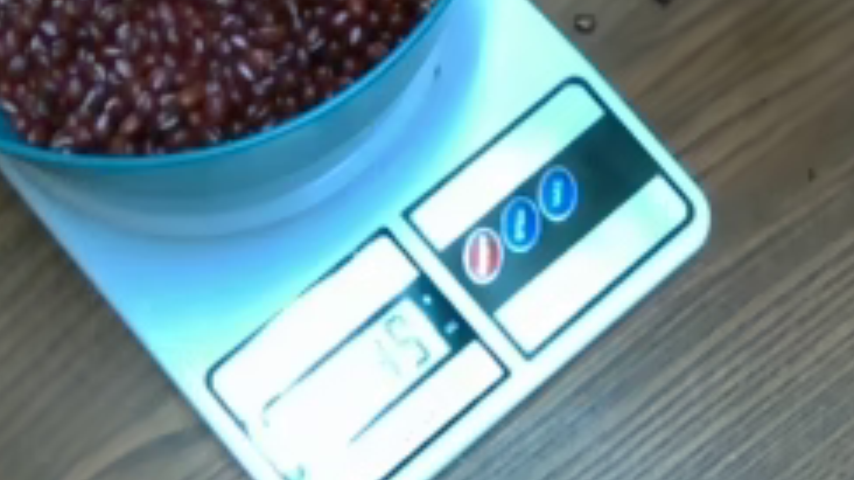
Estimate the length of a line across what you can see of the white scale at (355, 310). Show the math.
Real span ≈ 15.2 cm
Edges: (162, 363), (560, 36)
Apparent span = √((560 − 162)² + (363 − 36)²) = 515 px
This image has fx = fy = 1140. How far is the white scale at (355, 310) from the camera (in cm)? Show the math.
Distance = focal length × real span / apparent span = 1140 × 15.2 / 515 = 33.6 cm
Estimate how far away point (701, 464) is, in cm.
33.4
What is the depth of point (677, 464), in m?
0.34
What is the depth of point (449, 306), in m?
0.33
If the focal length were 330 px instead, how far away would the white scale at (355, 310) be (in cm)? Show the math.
Distance = focal length × real span / apparent span = 330 × 15.2 / 515 = 9.7 cm
